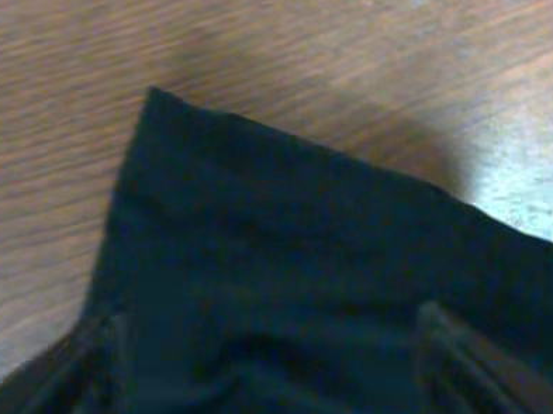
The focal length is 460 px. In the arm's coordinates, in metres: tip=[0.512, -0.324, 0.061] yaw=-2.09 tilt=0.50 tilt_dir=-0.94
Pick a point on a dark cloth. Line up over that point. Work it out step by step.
Dark cloth: at (287, 234)
Going straight down, the gripper lands at: (230, 260)
Offset right in the picture ≈ 0.021 m
Offset up in the picture ≈ 0.008 m
Picture right, in the arm's axes = (cos(yaw), sin(yaw)) = (cos(-2.09), sin(-2.09)) = (-0.496, -0.868)
Picture up, in the arm's axes = (-sin(yaw), cos(yaw)) = (0.868, -0.496)
Move = offset right * picture right + offset up * picture up = 0.021 * (-0.496, -0.868) + 0.008 * (0.868, -0.496) = (-0.003, -0.022) m
New position = tip + move = (0.512, -0.324) + (-0.003, -0.022) = (0.509, -0.346) m
Length of the move = sqrt((-0.003)^2 + (-0.022)^2) = 0.022 m
Lined up before the move (within 0.02 m)? 0.022 >= 0.02, so no
